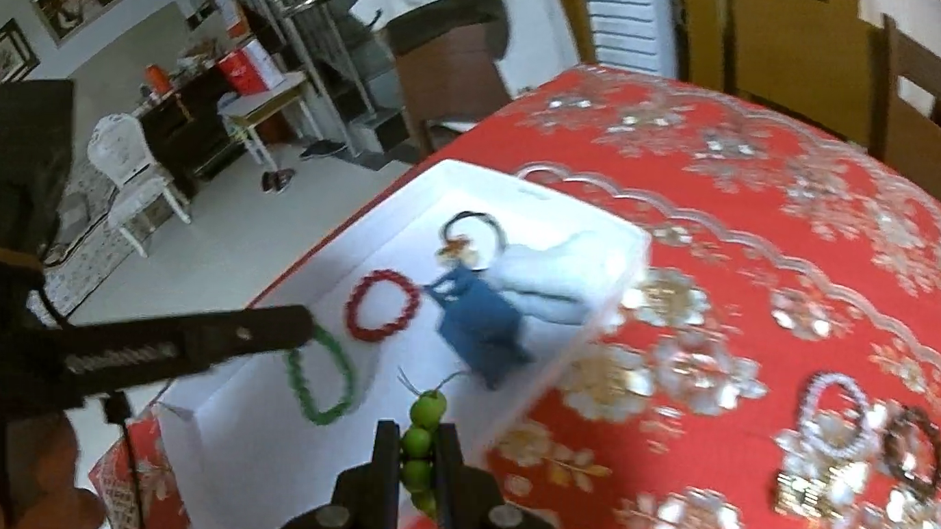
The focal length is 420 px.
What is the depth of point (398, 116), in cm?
209.9
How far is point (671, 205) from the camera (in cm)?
28.9
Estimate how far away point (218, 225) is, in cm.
236.0
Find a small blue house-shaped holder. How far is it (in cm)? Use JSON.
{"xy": [479, 324], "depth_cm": 22.1}
